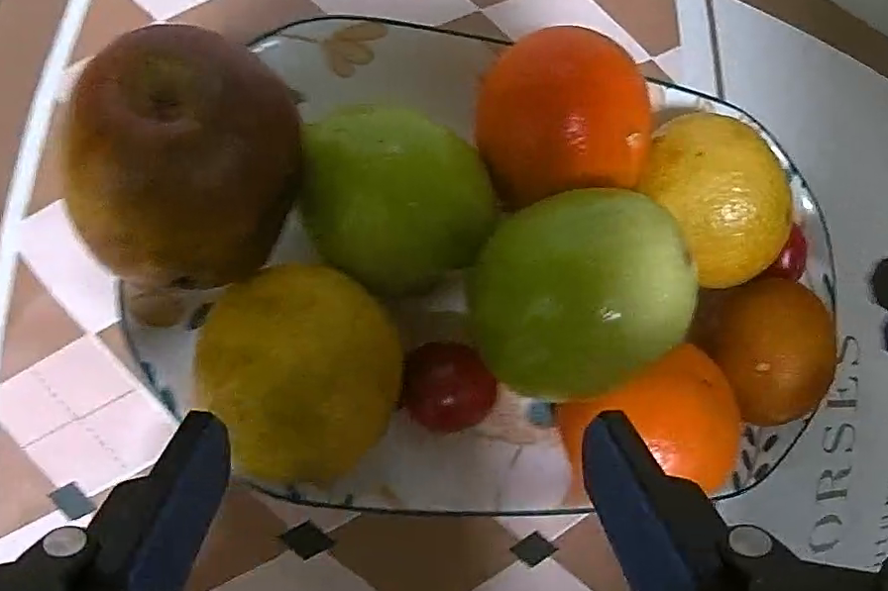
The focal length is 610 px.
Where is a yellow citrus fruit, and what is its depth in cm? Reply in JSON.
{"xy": [298, 370], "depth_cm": 13.7}
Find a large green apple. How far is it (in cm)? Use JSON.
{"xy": [583, 293], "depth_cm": 13.3}
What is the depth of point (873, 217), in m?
0.267
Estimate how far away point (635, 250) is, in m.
0.132
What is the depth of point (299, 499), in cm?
16.3
